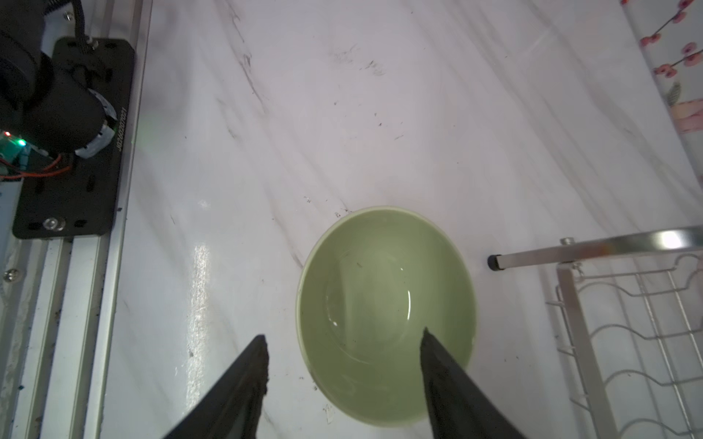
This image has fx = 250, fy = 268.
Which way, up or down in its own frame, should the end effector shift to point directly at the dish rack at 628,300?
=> Down
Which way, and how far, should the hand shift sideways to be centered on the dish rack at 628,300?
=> 32.5 centimeters to the right
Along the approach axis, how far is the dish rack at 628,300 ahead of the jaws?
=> Roughly 13.8 centimeters
